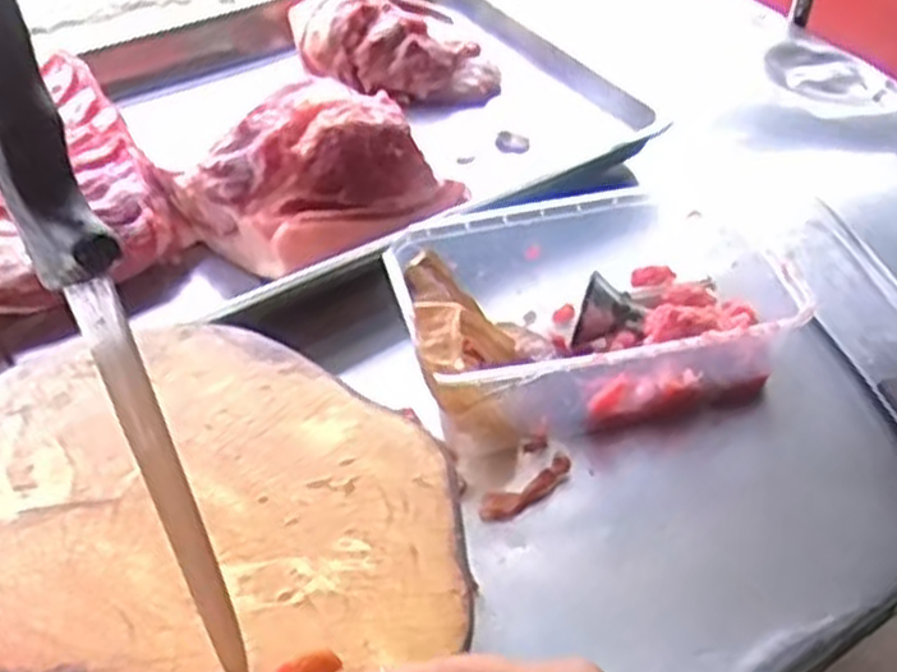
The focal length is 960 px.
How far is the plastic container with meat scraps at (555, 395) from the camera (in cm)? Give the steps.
Endpoints: (443, 431), (805, 284)
Real span ≈ 26.5 cm
Span in the image = √((805 − 443)² + (431 − 284)²) = 391 px
Distance = focal length × real span / span in the image = 960 × 26.5 / 391 = 65.1 cm
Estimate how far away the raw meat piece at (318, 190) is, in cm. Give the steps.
Endpoints: (187, 218), (409, 123)
Real span ≈ 18.0 cm
Span in the image = √((409 − 187)² + (218 − 123)²) = 241 px
Distance = focal length × real span / span in the image = 960 × 18.0 / 241 = 71.7 cm
